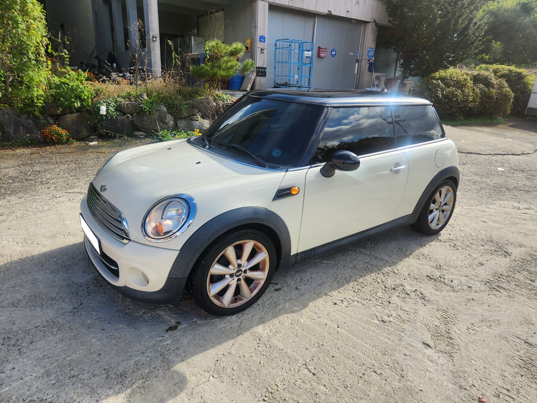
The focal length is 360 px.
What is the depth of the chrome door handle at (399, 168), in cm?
307.0
